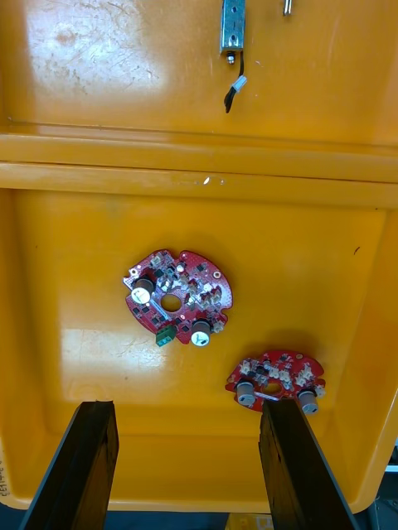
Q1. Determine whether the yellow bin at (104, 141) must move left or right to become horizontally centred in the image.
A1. right

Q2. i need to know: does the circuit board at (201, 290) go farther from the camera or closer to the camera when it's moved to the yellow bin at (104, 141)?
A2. closer

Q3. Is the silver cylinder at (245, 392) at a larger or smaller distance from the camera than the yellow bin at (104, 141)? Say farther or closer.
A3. farther

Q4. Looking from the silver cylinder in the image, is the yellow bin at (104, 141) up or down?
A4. up

